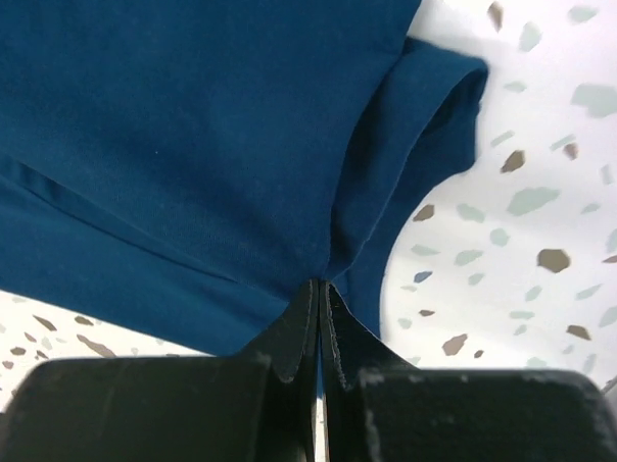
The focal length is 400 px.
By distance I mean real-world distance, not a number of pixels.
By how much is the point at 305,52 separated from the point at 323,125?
1.23 inches

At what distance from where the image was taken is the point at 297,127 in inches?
6.96

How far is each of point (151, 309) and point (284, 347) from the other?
202mm

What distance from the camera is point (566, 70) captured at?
169 mm

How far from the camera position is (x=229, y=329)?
259 mm

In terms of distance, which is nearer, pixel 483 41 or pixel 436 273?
pixel 483 41

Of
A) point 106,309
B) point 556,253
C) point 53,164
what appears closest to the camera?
point 53,164

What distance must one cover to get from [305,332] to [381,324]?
170 millimetres

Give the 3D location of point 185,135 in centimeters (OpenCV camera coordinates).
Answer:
(-5.5, -4.3, 18.1)

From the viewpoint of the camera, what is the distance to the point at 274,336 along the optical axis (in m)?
0.09

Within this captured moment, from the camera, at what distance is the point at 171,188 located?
7.22 inches

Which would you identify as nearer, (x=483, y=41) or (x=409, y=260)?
(x=483, y=41)

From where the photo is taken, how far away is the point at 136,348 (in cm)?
29.4

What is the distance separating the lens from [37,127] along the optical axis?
0.18 metres

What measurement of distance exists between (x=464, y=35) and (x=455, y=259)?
114 mm

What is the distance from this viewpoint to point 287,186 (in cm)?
18.0

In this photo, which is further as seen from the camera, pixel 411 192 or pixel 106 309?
pixel 106 309

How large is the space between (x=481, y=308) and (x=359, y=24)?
6.76 inches

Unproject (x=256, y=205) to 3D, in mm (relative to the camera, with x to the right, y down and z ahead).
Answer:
(-23, -11, 182)

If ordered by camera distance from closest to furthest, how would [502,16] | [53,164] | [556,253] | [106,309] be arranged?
[502,16], [53,164], [556,253], [106,309]

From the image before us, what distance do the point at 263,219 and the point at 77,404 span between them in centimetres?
15.1

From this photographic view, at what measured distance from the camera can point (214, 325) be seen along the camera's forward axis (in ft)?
0.85

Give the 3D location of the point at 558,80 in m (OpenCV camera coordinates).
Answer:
(0.109, -0.066, 0.171)
